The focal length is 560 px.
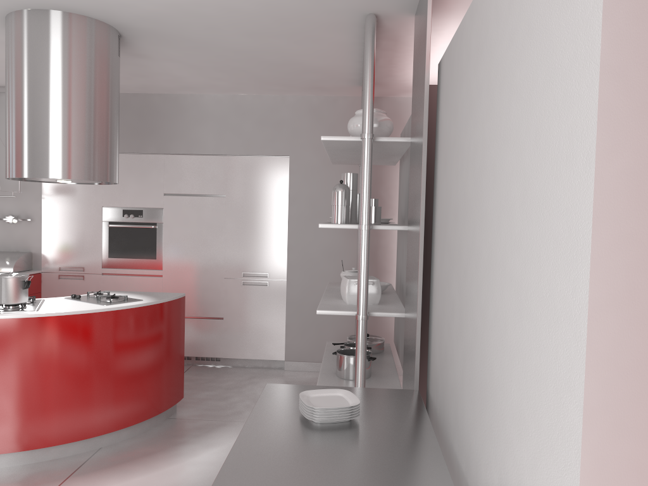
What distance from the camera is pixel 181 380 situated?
13.6 ft

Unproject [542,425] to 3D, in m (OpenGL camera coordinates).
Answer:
(0.41, -0.35, -1.07)

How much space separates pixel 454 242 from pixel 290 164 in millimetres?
3386

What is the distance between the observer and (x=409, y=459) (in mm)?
1845

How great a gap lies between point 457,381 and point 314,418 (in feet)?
1.90

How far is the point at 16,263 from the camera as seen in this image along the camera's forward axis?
17.1 feet

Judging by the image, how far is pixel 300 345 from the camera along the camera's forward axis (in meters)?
5.35

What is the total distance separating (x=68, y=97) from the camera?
3.23m

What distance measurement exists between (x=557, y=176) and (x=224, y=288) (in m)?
4.59

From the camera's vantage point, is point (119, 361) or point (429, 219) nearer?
point (429, 219)

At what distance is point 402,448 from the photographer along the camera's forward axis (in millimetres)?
1930

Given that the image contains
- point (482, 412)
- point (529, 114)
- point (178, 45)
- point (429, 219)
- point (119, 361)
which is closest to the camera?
point (529, 114)

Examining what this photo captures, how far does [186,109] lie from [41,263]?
6.76 feet

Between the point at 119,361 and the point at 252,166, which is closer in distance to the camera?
the point at 119,361

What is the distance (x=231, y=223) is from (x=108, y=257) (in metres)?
1.25

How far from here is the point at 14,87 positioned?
3223 millimetres

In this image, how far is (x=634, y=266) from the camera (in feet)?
2.85

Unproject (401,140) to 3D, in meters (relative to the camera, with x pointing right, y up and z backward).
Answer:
(0.45, 0.59, -3.23)

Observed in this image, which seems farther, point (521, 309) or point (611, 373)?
point (521, 309)

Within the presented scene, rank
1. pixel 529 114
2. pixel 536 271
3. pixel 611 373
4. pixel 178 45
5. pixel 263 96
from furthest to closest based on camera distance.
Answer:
pixel 263 96 → pixel 178 45 → pixel 529 114 → pixel 536 271 → pixel 611 373

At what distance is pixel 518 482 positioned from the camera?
120cm

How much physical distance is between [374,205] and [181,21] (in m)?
1.58

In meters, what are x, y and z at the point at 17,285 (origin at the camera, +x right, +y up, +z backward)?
(-1.78, -0.24, -3.25)
